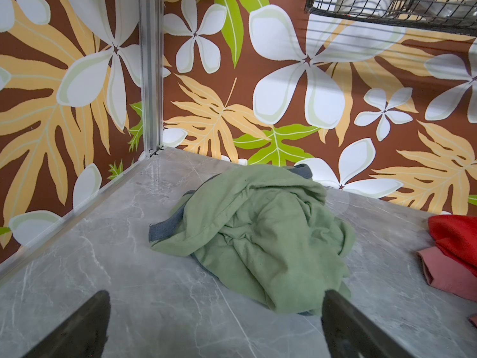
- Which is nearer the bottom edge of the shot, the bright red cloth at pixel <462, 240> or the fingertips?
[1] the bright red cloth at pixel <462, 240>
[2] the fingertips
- [2]
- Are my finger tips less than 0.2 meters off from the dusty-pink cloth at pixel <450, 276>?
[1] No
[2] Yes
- [1]
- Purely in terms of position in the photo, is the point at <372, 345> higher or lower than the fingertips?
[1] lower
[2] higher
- [1]
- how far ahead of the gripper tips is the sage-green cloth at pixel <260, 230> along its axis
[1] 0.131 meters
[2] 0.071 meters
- [1]
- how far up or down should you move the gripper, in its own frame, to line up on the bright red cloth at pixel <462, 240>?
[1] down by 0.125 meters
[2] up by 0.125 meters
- [1]
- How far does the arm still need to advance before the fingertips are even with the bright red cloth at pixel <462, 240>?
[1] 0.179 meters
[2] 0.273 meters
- [1]
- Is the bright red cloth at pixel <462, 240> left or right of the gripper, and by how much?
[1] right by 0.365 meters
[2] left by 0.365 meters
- [1]
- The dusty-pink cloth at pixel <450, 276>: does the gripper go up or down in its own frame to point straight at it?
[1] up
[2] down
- [2]
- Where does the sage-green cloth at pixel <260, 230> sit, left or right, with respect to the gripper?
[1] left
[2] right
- [2]
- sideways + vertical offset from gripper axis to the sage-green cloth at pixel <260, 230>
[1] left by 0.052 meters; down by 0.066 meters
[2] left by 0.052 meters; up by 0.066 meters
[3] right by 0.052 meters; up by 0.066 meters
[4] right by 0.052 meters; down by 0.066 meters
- [4]
